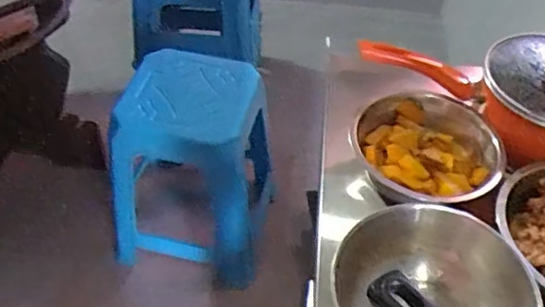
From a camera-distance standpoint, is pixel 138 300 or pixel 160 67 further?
pixel 138 300

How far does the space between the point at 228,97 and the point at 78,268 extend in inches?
25.19

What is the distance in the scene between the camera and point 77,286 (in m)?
1.490

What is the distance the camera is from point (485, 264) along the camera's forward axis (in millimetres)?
557

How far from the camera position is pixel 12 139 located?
5.485 ft

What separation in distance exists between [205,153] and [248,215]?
401 millimetres

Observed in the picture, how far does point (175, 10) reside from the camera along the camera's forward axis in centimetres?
184.6

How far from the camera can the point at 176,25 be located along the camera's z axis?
1912 millimetres

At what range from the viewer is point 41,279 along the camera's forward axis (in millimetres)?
1501

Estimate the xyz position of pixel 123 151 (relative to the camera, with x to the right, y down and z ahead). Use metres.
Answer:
(-0.327, -0.005, 1.281)

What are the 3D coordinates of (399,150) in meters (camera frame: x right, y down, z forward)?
(0.151, -0.004, 0.696)

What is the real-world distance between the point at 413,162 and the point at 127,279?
101.9cm

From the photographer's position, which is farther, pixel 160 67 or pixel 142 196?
pixel 142 196

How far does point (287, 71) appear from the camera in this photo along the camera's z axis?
2021 millimetres

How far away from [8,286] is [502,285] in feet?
4.319

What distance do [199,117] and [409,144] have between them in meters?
0.624

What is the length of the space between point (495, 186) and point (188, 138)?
72.7 centimetres

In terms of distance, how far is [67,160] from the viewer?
5.630 feet

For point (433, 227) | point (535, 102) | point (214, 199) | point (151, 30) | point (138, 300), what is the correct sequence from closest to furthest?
point (433, 227) < point (535, 102) < point (138, 300) < point (214, 199) < point (151, 30)

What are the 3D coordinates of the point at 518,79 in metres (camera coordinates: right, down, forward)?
(0.290, -0.087, 0.688)

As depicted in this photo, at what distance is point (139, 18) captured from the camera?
188.1 centimetres

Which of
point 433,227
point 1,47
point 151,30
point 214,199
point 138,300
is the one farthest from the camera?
point 151,30
